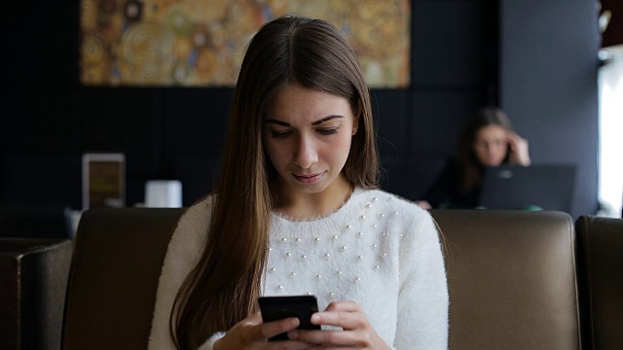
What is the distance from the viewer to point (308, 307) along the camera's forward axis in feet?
3.56

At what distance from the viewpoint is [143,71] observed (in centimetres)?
496

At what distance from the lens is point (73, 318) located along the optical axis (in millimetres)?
1483

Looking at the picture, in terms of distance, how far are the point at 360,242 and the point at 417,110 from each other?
3.52m

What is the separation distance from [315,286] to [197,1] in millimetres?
3834

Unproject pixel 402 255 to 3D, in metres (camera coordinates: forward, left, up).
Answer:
(1.44, -0.17, -0.15)

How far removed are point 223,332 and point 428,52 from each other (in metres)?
3.78

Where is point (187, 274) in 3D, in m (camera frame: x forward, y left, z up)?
(1.40, 0.22, -0.18)

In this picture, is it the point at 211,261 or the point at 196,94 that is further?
the point at 196,94

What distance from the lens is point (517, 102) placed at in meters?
4.55

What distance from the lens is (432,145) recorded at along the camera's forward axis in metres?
4.91

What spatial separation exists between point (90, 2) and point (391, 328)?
4126 millimetres

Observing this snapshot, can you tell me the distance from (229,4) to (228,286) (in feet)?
12.4

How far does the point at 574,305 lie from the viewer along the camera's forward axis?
1463mm

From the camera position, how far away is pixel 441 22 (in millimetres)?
4879

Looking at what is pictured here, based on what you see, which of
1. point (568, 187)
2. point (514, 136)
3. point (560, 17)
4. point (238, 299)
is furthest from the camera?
point (560, 17)

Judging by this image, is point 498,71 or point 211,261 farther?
point 498,71

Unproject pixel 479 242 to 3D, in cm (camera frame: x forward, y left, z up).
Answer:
(148, -32, -13)

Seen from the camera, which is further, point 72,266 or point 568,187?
point 568,187

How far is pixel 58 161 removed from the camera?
493 centimetres

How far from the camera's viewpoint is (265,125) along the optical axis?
137 cm

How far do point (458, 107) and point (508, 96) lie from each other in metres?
0.42

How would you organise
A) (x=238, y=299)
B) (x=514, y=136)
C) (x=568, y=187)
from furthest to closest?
1. (x=514, y=136)
2. (x=568, y=187)
3. (x=238, y=299)
